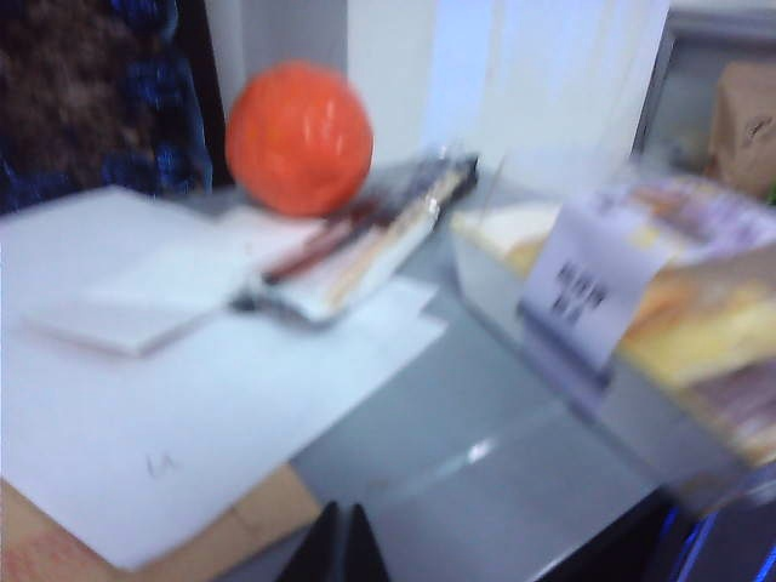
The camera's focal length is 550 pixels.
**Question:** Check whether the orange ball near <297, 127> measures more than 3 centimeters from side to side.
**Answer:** Yes.

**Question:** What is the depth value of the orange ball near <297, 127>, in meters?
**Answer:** ~0.26 meters.

